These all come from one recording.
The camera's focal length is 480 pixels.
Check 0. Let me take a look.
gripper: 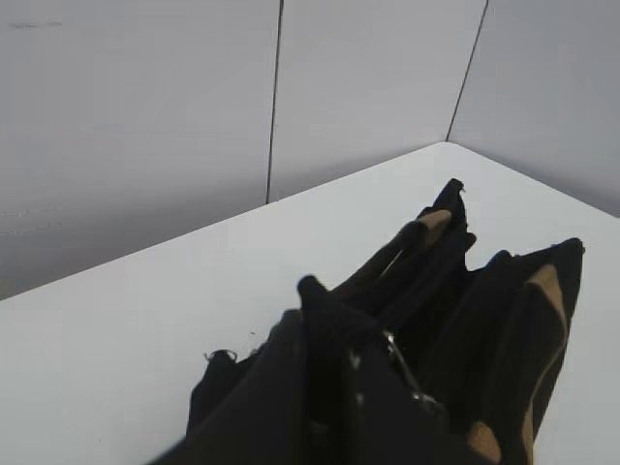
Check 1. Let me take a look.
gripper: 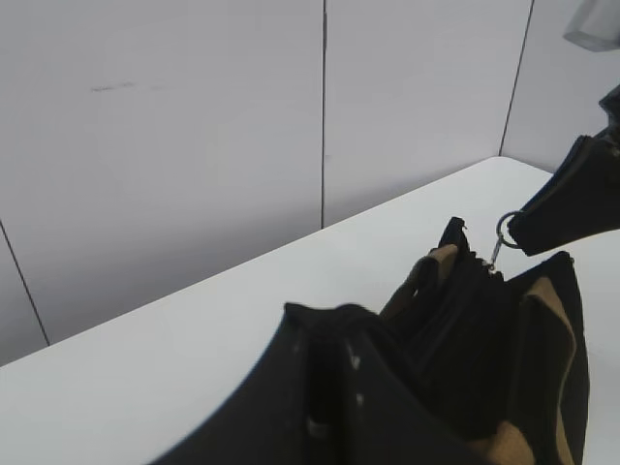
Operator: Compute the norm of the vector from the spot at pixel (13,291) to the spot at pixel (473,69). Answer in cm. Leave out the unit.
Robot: 66.0
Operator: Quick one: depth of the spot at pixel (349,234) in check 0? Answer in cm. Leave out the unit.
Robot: 54.9
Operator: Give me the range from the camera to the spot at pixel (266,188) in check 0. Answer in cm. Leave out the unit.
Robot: 64.0
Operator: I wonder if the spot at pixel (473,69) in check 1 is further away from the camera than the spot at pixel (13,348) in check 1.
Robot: yes
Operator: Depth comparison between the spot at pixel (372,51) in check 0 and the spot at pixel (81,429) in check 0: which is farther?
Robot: spot at pixel (372,51) in check 0
